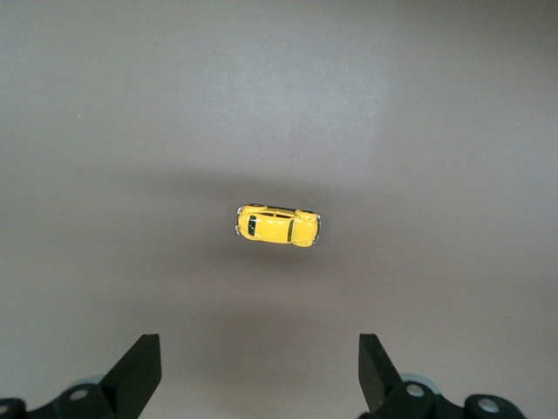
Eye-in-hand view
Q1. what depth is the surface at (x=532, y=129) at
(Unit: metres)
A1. 0.438 metres

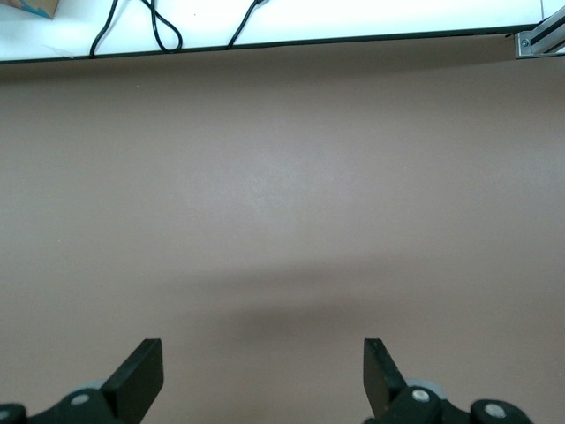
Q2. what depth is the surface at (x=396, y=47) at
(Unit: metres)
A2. 0.550 metres

